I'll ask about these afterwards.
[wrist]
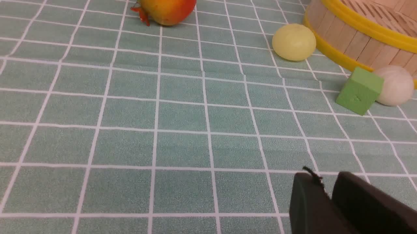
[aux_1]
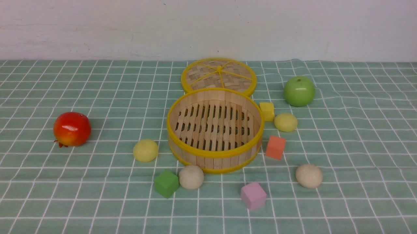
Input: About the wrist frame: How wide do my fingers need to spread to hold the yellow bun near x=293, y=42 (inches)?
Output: 2.2 inches.
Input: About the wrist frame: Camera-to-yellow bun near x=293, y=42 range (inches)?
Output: 14.5 inches.
